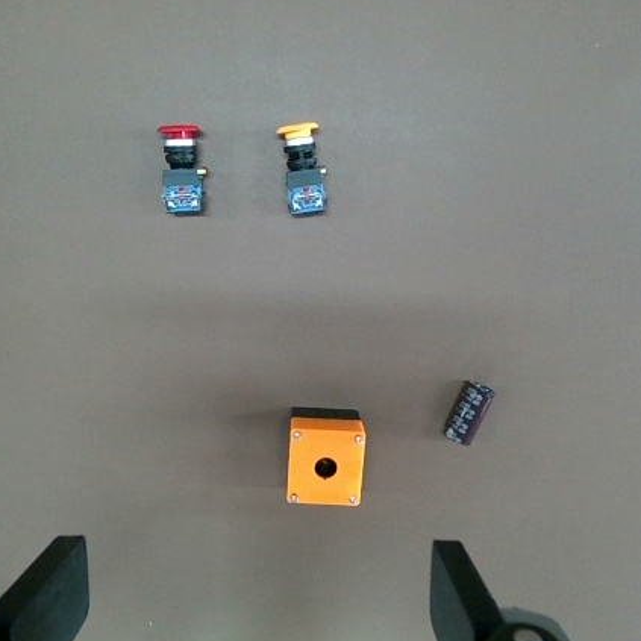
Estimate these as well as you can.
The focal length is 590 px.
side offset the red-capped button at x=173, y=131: Left by 4.0 inches
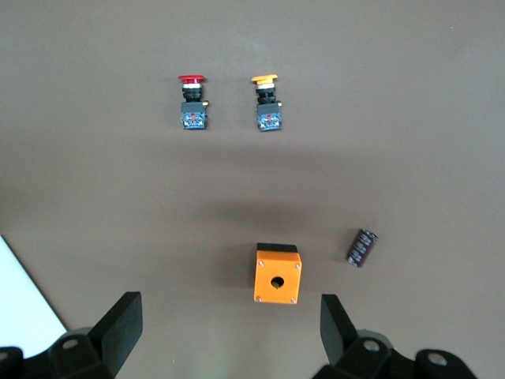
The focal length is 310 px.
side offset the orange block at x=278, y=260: Right by 2.0 inches
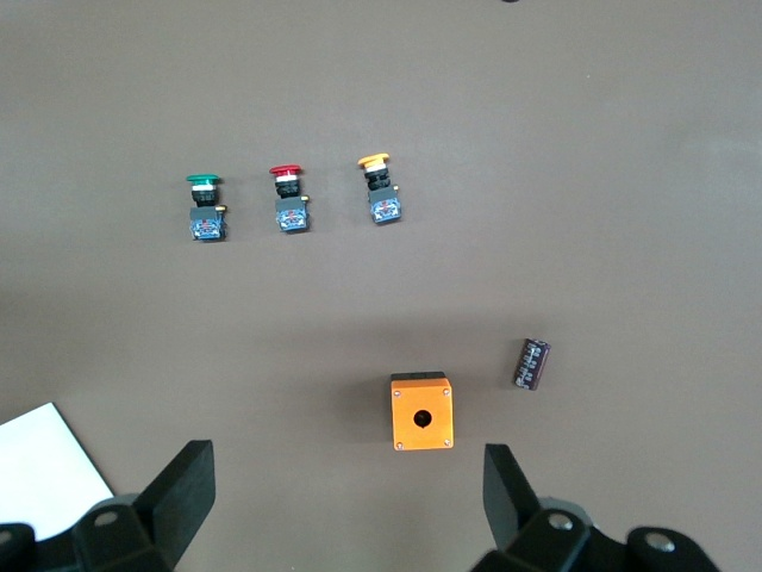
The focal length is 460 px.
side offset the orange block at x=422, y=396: Right by 2.4 inches
